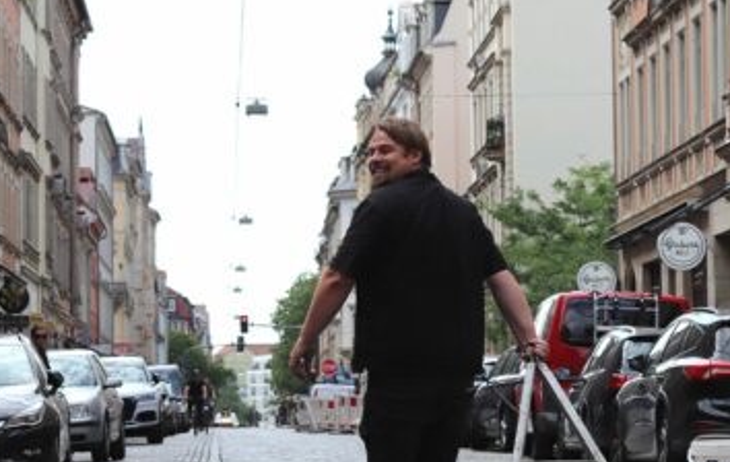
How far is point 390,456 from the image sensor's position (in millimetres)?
9914

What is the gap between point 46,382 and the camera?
25.0 metres

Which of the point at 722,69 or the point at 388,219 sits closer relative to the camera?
the point at 388,219

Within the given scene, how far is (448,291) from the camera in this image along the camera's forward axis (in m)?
10.1

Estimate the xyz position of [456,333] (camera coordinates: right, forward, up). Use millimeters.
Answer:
(346, 10059, -384)

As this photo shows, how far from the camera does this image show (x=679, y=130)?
48.7 meters

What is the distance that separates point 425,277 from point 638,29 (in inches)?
1712

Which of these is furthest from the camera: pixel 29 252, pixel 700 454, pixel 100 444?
pixel 29 252

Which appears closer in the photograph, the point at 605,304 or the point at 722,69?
the point at 605,304

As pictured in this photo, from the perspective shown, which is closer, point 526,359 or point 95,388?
point 526,359

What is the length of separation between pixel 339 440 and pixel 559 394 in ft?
127

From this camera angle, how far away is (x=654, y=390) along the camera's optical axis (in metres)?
23.6

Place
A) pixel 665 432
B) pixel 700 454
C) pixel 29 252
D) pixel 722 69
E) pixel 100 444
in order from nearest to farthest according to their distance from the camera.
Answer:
pixel 700 454 → pixel 665 432 → pixel 100 444 → pixel 722 69 → pixel 29 252

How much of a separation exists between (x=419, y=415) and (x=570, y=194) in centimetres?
5434

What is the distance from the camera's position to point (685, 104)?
157 feet

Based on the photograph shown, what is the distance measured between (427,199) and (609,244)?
1817 inches

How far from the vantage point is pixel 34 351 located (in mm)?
25455

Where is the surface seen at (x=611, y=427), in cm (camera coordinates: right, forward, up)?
(243, 2632, -194)

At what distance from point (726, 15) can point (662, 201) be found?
7.31 metres

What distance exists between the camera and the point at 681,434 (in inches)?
883

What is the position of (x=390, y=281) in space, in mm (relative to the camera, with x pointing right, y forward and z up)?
(97, 10051, -190)

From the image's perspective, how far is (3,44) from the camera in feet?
226

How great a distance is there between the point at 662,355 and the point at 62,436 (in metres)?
5.79
